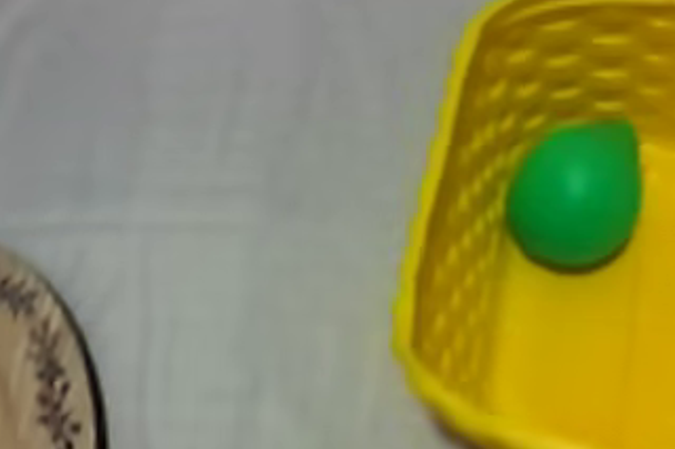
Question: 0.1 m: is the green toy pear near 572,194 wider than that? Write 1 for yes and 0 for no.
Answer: 0

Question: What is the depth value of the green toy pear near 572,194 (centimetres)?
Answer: 35.5

